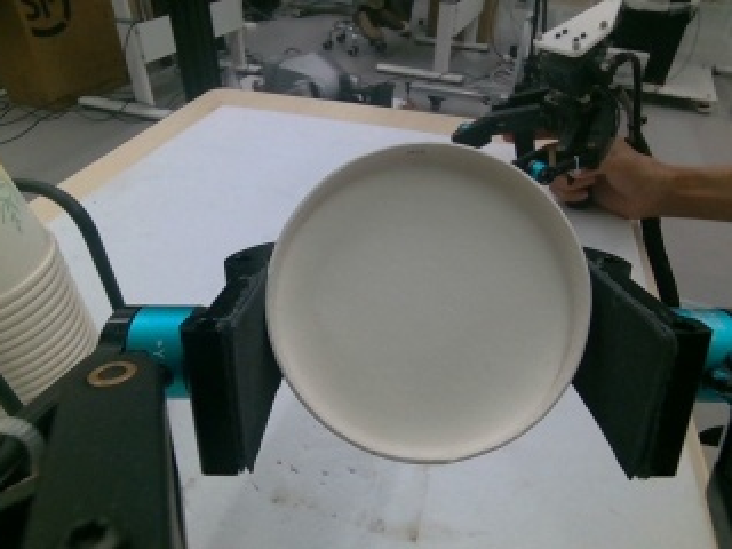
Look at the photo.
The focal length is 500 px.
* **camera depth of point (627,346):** 8.0 cm.
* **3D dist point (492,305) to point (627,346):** 2.3 cm.
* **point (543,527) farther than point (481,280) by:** 15.0 cm.
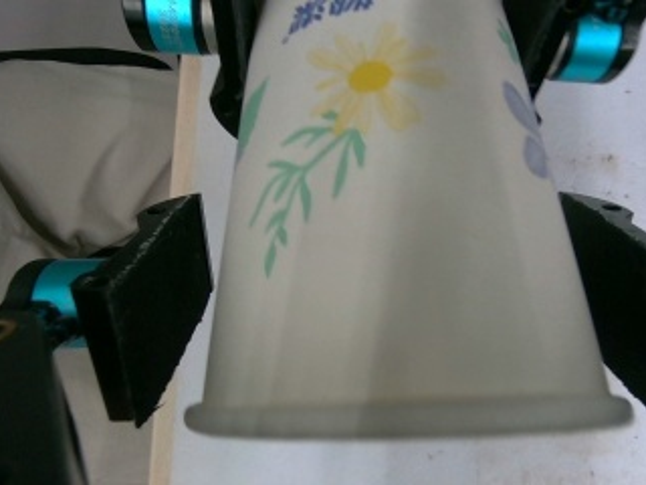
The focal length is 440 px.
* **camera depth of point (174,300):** 8.9 cm.
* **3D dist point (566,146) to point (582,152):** 0.8 cm.
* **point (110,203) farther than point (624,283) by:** 29.6 cm.
